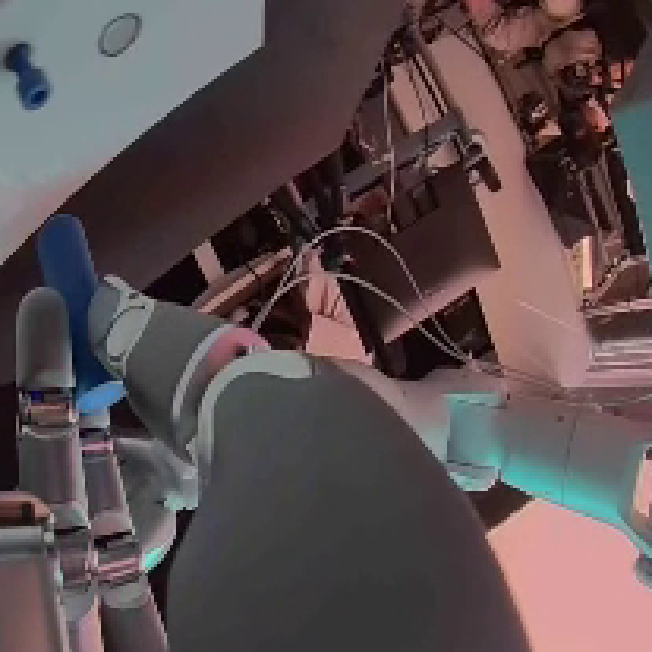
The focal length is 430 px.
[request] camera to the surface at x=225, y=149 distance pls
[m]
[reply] 0.419 m
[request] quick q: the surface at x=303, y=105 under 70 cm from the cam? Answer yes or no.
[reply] Yes
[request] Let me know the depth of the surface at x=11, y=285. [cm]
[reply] 30.3 cm
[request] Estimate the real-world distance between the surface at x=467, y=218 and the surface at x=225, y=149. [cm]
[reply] 132.7 cm
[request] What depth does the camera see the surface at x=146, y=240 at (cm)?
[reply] 48.9 cm
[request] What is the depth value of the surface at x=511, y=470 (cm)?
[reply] 46.5 cm
